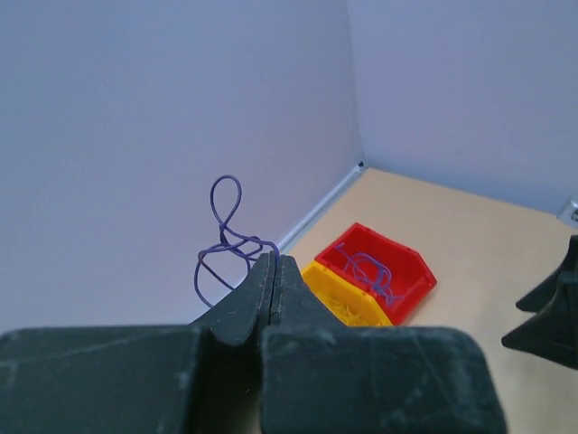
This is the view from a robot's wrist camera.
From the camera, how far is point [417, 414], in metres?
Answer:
About 0.029 metres.
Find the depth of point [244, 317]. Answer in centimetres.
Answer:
About 8.2 centimetres.
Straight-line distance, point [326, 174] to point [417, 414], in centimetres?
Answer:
About 85.4 centimetres.
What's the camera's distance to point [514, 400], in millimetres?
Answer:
About 484 millimetres.
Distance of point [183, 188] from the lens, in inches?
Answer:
About 22.7 inches.
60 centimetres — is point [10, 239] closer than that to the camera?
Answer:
Yes.
